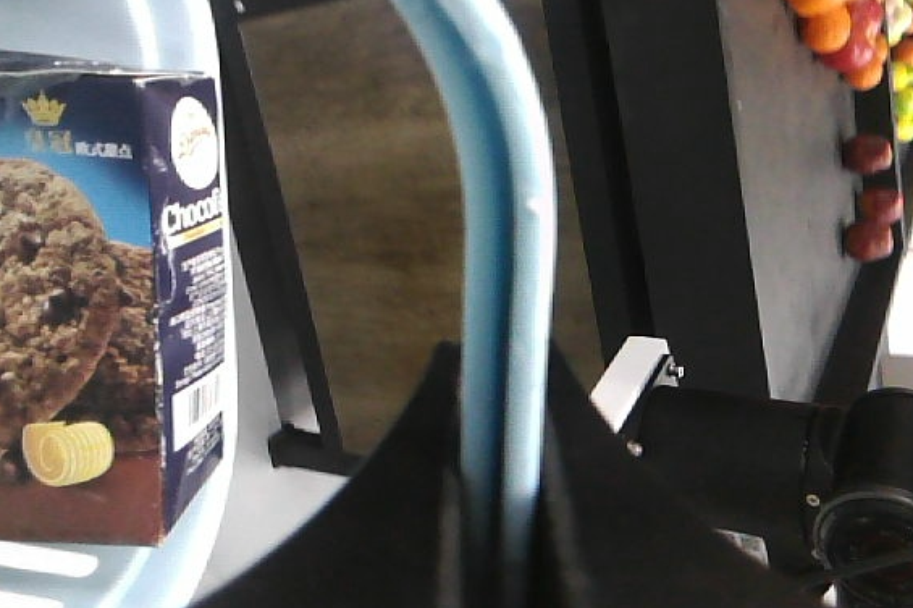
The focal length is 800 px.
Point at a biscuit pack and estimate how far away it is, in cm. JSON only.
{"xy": [110, 193], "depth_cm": 20.5}
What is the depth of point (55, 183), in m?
0.209
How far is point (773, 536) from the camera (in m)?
0.367
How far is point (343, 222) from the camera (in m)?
1.069
